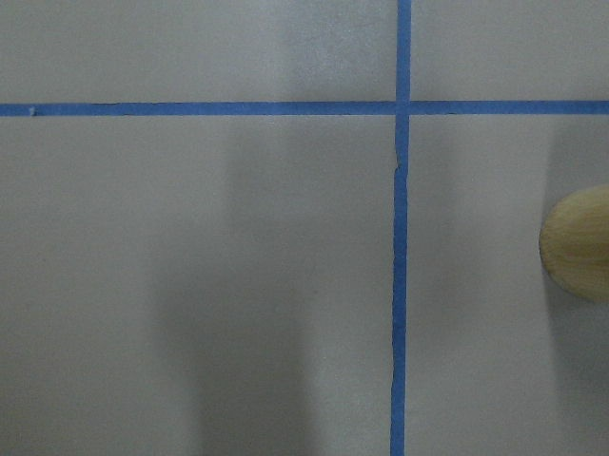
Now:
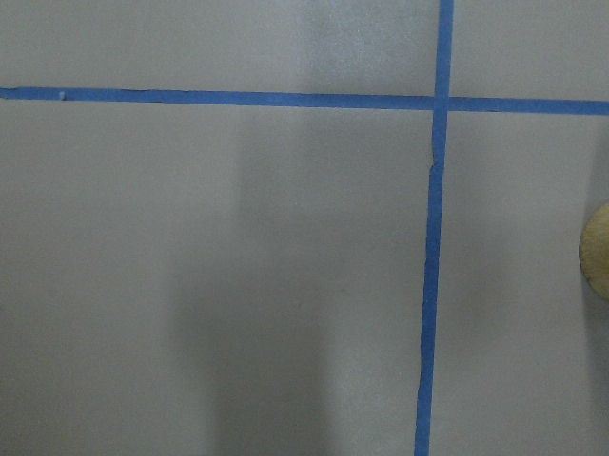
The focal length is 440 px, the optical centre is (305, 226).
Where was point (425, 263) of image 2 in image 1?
[394, 263]
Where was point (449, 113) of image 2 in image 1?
[410, 117]
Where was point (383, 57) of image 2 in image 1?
[345, 64]
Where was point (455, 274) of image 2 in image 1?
[422, 271]
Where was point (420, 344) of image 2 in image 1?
[391, 341]
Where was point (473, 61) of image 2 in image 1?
[432, 66]
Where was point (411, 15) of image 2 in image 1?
[371, 23]
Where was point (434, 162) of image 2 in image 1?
[398, 165]
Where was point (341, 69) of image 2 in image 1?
[305, 78]
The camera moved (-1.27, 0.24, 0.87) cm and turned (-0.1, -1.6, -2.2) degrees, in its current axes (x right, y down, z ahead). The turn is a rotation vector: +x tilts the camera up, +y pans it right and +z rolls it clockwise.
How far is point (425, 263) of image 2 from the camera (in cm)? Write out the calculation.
Match in image 1: (394, 263)
Lens distortion: small
With the camera's turn undone = (394, 263) rotated by (0.1, 1.6, 2.2) degrees = (405, 266)
Shift in x = 405 - 425 = -20 px
Pixels from centre = 405 - 305 = 100 px
Depth = (focal length * move right - pixels from centre * move ahead) / shift = (440 * (-1.27) - 100 * 0.87) / (-20) = (-558.8 - 87) / (-20) = -645.8 / (-20) = 32.3 cm
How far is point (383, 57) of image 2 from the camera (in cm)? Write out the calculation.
Match in image 1: (345, 64)
Lens distortion: small
With the camera's turn undone = (345, 64) rotated by (0.1, 1.6, 2.2) degrees = (364, 65)
Shift in x = 364 - 383 = -19 px
Pixels from centre = 364 - 305 = 59 px
Depth = (focal length * move right - pixels from centre * move ahead) / shift = (440 * (-1.27) - 59 * 0.87) / (-19) = (-558.8 - 51.33) / (-19) = -610.13 / (-19) = 32.1 cm
